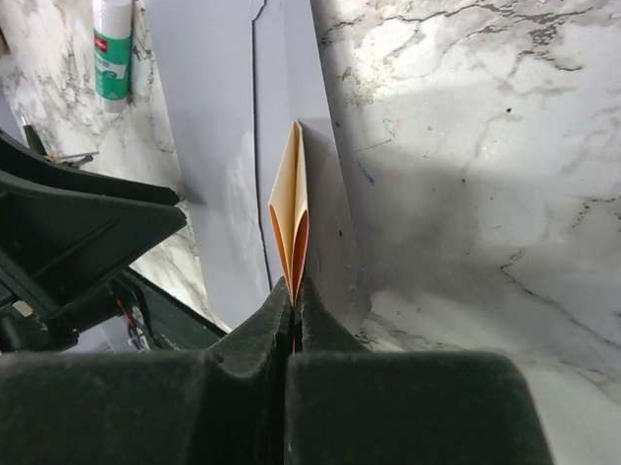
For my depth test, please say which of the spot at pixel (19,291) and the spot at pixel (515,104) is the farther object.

the spot at pixel (19,291)

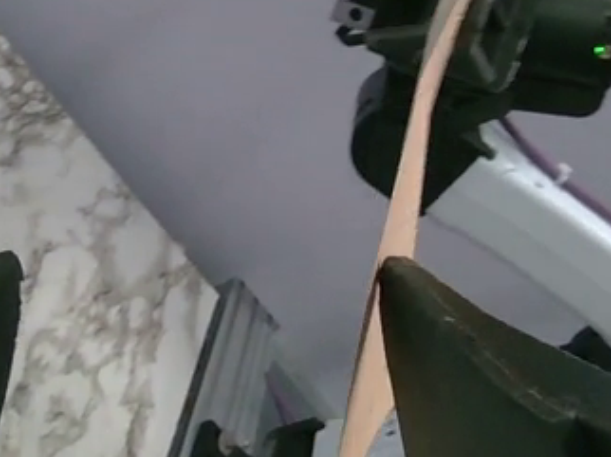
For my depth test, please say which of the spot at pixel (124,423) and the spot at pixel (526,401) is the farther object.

the spot at pixel (124,423)

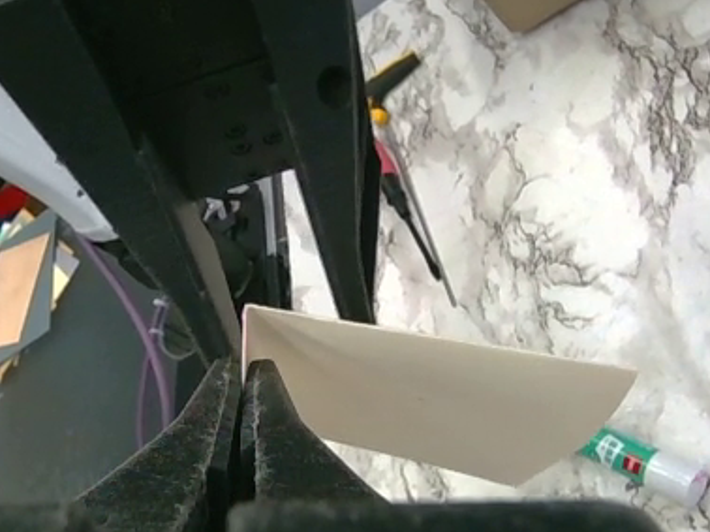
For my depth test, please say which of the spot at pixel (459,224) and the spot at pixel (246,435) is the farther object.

the spot at pixel (459,224)

